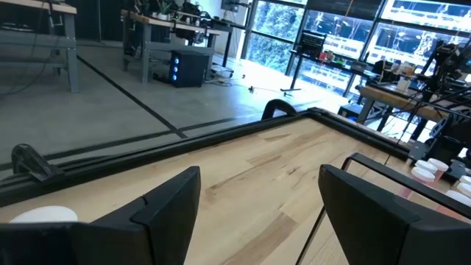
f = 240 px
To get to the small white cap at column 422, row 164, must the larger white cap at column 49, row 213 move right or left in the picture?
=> right
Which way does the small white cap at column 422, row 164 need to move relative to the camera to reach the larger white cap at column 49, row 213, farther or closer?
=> closer
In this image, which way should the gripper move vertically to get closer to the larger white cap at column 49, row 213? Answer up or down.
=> down
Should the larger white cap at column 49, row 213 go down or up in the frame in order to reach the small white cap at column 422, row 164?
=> up
